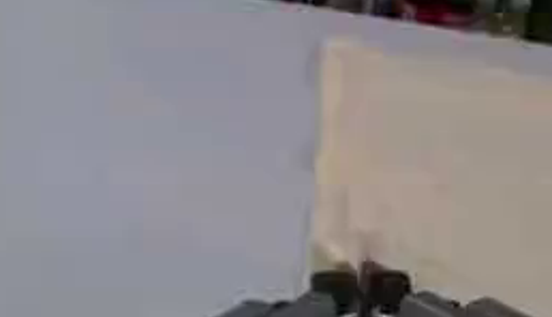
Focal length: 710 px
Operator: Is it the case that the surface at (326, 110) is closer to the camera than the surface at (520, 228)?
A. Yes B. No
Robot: B
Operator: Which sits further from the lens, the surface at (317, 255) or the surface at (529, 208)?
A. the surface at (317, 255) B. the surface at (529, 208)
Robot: B
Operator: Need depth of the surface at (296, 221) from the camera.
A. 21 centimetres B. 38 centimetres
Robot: B
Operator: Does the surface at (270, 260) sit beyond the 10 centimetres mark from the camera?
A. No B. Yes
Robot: B
